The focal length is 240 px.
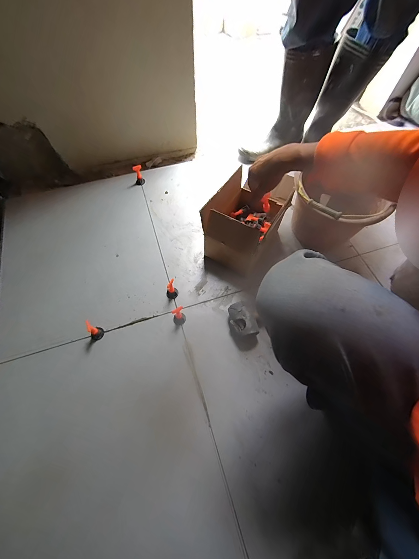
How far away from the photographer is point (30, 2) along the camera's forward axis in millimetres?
713

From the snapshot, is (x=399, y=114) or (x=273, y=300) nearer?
(x=273, y=300)

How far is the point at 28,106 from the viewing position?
86.4cm

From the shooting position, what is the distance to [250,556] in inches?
17.72

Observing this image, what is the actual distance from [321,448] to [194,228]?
0.69 meters

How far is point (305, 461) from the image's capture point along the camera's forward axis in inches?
20.94

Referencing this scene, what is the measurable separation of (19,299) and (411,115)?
1730 mm

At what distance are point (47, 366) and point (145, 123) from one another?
90.8 cm

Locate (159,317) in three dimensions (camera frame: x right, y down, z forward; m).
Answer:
(-0.142, 0.106, 0.685)

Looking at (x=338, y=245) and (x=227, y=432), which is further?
(x=338, y=245)

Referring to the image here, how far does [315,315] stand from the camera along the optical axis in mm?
251

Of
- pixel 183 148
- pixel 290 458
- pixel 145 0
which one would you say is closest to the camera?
pixel 290 458

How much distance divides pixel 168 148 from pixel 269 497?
117.1 cm

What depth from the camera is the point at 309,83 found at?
2.530ft

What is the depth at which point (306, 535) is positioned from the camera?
0.47 meters

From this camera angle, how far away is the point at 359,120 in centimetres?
118.4

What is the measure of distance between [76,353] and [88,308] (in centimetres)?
12.7

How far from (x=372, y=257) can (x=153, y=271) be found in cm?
70.1

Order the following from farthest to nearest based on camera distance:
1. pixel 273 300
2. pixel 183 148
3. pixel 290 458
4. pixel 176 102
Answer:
pixel 183 148 > pixel 176 102 > pixel 290 458 > pixel 273 300

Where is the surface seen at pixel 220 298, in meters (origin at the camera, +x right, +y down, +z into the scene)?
(0.033, 0.055, 0.712)

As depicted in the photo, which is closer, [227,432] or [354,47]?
[227,432]

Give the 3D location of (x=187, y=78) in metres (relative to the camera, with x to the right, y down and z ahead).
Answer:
(-0.075, -0.688, 0.831)

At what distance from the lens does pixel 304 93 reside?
0.79m
